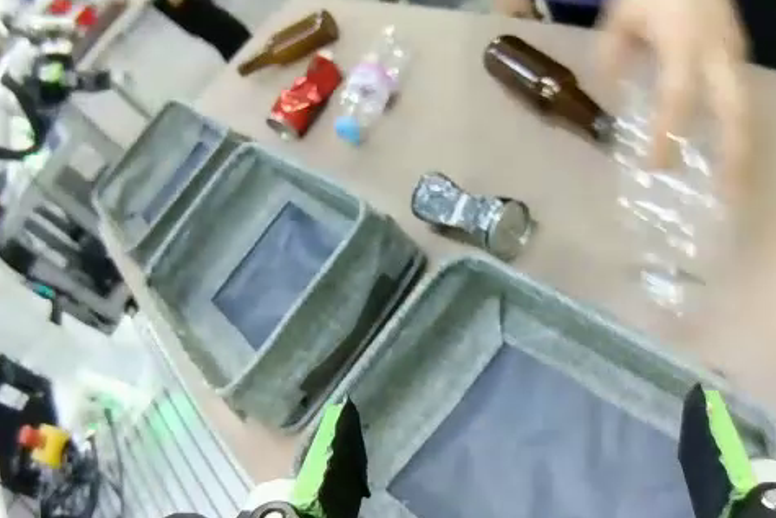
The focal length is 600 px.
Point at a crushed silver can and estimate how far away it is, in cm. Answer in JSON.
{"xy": [468, 211], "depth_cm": 50.8}
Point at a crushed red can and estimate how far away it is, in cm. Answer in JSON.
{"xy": [303, 95], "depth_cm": 77.2}
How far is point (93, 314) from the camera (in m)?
2.407
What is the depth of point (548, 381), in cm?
42.7
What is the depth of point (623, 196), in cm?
45.9
